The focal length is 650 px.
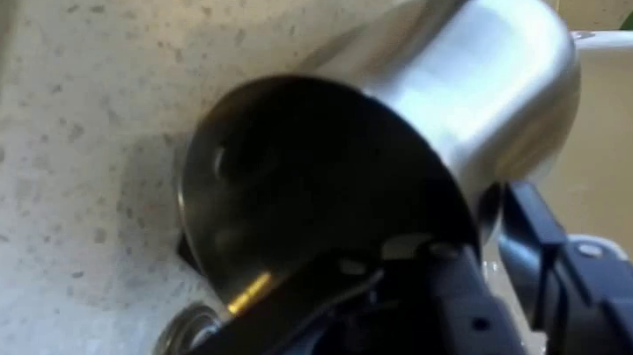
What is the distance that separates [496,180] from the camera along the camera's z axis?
0.500ft

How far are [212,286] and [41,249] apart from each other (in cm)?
6.1

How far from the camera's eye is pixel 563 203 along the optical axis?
364 mm

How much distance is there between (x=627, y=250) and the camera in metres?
0.344

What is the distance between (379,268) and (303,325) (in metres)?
0.021

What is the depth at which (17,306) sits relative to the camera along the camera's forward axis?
0.135 meters

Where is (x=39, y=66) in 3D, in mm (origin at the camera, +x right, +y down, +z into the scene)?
(-55, -22, 131)

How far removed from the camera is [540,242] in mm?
125

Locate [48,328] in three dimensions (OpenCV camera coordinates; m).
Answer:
(-0.056, 0.032, 0.142)

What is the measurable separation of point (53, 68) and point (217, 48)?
5.3cm

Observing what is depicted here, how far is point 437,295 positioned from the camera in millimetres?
106

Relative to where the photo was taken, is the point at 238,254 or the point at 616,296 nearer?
the point at 616,296

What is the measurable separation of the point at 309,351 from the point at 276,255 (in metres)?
0.091

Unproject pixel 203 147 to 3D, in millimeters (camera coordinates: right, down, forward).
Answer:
(-29, -8, 169)

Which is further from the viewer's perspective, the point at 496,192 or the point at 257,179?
the point at 257,179

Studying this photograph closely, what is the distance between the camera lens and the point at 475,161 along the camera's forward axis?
0.148 m

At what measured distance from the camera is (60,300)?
5.66 inches

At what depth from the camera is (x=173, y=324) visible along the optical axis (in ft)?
0.583

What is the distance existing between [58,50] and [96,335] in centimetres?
6.5

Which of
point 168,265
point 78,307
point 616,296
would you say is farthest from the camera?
point 168,265

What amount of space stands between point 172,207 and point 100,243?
0.024 m

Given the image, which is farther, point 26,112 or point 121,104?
point 121,104

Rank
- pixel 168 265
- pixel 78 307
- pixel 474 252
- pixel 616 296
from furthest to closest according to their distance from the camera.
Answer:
pixel 168 265 > pixel 78 307 > pixel 474 252 > pixel 616 296
